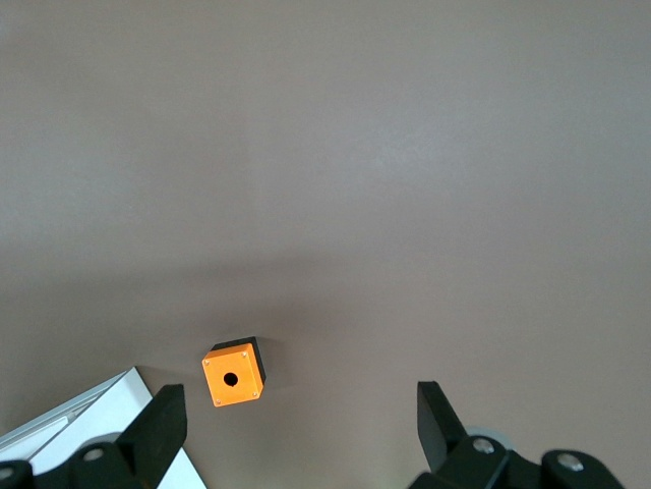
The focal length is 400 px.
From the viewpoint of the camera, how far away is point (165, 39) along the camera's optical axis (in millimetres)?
582

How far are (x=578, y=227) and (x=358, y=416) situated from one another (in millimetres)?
460

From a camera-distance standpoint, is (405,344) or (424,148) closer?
(424,148)

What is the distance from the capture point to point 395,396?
25.43 inches

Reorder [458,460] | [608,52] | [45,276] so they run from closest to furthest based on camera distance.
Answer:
1. [458,460]
2. [608,52]
3. [45,276]

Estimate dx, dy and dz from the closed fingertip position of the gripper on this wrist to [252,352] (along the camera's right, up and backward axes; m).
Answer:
(-0.105, -0.104, -0.441)

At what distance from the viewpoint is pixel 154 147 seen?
0.60 metres

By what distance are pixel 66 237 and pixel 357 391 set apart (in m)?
0.53

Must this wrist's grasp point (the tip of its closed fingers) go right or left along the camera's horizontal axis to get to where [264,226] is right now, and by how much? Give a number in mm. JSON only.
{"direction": "left", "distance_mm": 87}

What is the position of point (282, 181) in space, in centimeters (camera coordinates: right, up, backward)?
(-7.0, 9.9, -60.5)

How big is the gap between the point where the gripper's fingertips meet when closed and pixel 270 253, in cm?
46.6

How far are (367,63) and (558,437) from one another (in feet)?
2.21

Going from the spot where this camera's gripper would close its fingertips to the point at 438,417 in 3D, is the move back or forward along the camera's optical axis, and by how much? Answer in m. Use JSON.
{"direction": "back", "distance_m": 0.043}

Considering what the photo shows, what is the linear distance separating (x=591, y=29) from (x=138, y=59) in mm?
667

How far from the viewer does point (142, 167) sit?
0.61 meters

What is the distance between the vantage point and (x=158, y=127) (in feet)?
1.97

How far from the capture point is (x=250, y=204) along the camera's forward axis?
0.61 meters

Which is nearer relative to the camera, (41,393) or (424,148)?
(424,148)

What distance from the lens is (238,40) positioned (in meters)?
0.58

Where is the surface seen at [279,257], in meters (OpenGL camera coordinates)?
(-0.077, -0.017, -0.621)

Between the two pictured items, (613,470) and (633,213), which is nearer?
(633,213)

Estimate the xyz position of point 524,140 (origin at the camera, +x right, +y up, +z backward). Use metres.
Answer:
(0.295, 0.159, -0.588)

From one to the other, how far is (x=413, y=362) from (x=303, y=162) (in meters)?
0.36

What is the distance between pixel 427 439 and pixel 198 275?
551 mm

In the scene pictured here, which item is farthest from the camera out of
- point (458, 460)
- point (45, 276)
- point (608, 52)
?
point (45, 276)

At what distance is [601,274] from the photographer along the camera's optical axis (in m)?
0.61

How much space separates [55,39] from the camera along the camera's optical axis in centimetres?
58.5
